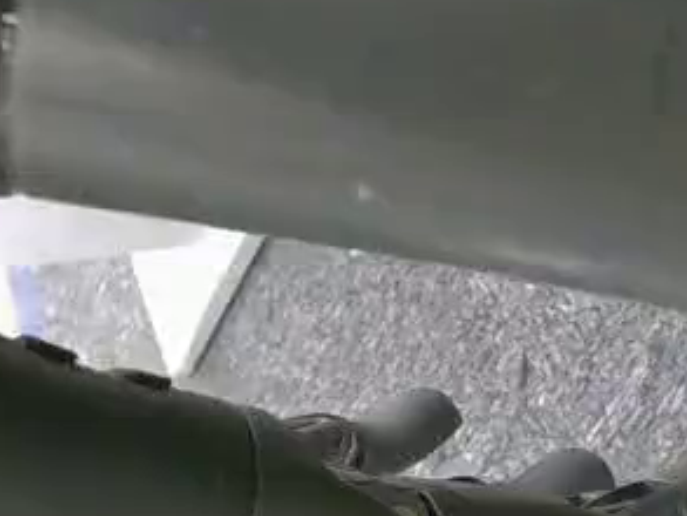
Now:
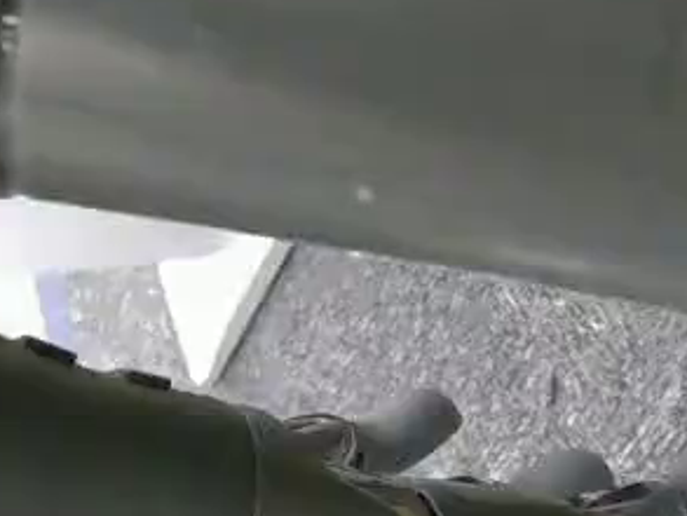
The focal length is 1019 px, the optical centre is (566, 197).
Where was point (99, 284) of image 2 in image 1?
[73, 278]
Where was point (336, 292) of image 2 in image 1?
[310, 281]
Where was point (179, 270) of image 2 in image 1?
[151, 261]
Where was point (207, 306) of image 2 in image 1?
[181, 296]
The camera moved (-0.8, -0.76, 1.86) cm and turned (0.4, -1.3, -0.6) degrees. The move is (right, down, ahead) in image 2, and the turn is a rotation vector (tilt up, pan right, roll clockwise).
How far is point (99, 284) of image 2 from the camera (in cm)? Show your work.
Same point in image 1: (73, 278)
Lens distortion: small
With the camera's turn undone = (73, 278) rotated by (-0.4, 1.3, 0.6) degrees = (100, 279)
Parallax in y = 279 − 284 = -5 px, too small to triangulate
Depth ≈ 152.7 cm
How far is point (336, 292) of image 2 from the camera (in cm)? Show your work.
Same point in image 1: (310, 281)
Lens distortion: small
With the camera's turn undone = (310, 281) rotated by (-0.4, 1.3, 0.6) degrees = (333, 285)
Parallax in y = 285 − 292 = -7 px, too small to triangulate
Depth ≈ 112.9 cm
